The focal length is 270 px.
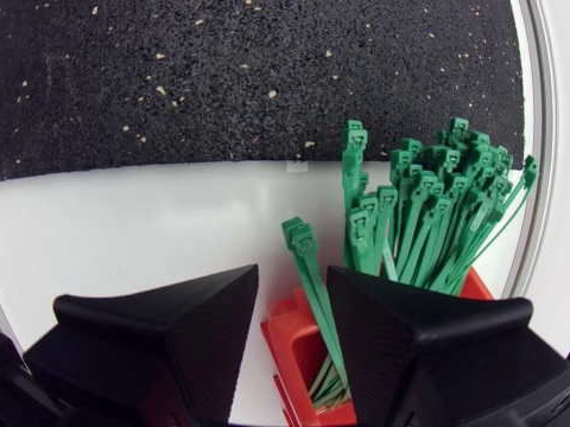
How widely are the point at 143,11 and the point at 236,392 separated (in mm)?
316

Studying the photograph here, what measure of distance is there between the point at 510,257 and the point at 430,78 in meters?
0.34

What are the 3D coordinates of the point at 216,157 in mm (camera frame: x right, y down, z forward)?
(-39, -32, 148)

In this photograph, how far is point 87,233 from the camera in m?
0.14

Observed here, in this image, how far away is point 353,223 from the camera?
103 mm

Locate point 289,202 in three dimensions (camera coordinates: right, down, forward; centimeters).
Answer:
(0.3, -0.8, 18.1)

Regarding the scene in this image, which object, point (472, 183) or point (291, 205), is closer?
point (472, 183)

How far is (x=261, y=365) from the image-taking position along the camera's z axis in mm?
218

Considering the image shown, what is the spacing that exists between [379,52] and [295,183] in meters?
0.11

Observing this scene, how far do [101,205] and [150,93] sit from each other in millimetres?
77

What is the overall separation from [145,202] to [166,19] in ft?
0.37

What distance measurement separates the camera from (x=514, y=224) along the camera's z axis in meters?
0.30

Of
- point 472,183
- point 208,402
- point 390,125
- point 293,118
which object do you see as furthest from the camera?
point 390,125

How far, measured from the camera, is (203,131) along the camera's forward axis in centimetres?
14.2

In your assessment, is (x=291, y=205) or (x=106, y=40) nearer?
(x=106, y=40)

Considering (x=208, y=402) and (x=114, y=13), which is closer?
(x=208, y=402)

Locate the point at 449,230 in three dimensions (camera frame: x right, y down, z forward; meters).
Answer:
(0.079, 0.009, 0.113)

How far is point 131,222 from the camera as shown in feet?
0.50

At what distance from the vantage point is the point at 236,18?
12.6 centimetres

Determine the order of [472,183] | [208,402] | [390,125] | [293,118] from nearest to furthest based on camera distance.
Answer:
[208,402] < [472,183] < [293,118] < [390,125]

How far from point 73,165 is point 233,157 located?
10.1cm

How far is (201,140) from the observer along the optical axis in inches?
5.63

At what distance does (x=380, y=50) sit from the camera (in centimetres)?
15.7
